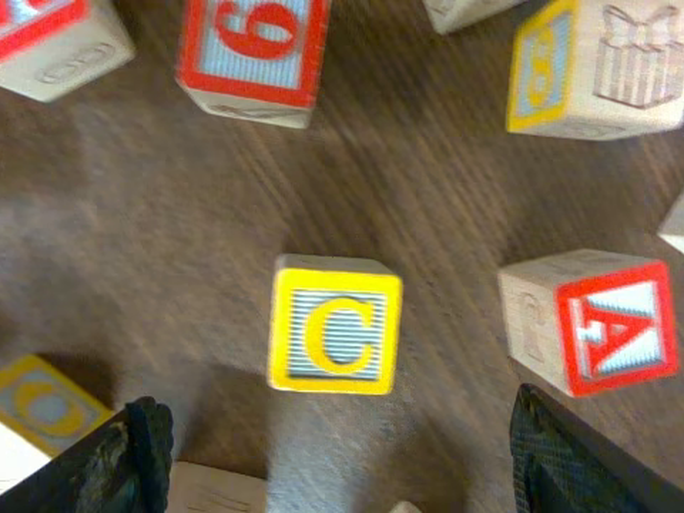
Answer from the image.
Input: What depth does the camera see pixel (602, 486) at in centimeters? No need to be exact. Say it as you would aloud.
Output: Seven centimetres
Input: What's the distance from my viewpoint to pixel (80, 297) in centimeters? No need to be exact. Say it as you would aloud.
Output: Thirteen centimetres
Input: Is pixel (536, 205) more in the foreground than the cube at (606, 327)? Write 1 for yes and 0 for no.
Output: 0
